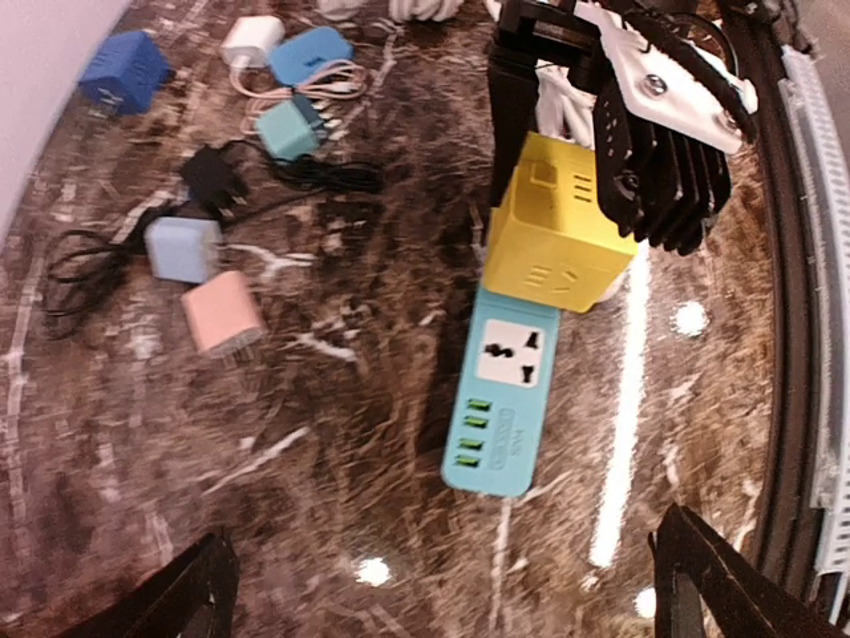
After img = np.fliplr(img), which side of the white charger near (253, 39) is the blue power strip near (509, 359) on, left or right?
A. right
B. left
B.
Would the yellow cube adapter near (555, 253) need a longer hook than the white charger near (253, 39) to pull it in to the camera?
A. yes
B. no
B.
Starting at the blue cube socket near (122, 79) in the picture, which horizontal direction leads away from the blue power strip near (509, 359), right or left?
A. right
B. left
B.
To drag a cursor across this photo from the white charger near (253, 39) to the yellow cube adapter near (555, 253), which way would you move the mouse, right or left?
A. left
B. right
B.
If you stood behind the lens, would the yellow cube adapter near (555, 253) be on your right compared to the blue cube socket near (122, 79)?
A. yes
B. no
A.
